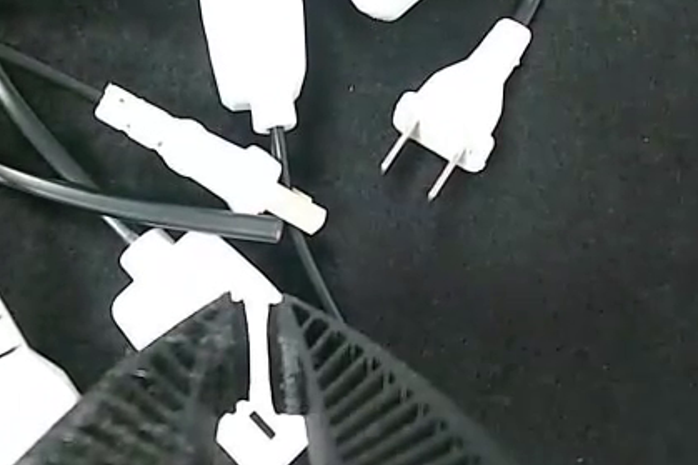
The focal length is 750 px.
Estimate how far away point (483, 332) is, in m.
0.18
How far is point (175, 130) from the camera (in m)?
0.16
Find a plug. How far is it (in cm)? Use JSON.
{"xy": [450, 117], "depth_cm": 17.4}
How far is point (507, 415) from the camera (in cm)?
18.1
